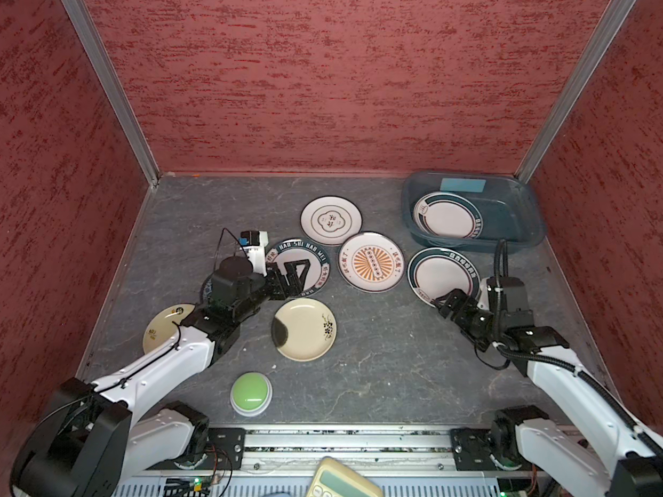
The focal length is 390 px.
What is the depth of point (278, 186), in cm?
122.3
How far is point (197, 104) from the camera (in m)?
1.08
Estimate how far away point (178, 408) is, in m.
0.67
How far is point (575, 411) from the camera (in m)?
0.51
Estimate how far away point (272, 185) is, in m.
1.22
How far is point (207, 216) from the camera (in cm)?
114.4
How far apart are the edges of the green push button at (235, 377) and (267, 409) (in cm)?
9.4
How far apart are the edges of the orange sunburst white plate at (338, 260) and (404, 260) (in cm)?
17.8
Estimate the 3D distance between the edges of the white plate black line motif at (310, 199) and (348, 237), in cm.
16.8
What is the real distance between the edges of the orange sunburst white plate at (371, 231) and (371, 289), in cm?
17.4
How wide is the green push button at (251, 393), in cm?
8.5
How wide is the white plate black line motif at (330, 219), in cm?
17.7
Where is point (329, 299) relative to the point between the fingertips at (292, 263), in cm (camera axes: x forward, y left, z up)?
11.8, -8.6, -10.7
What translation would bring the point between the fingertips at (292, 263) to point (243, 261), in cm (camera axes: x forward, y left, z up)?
-17.2, 7.2, 2.7
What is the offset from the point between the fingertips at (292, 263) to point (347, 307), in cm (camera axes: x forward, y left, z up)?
10.7, -12.9, -12.3
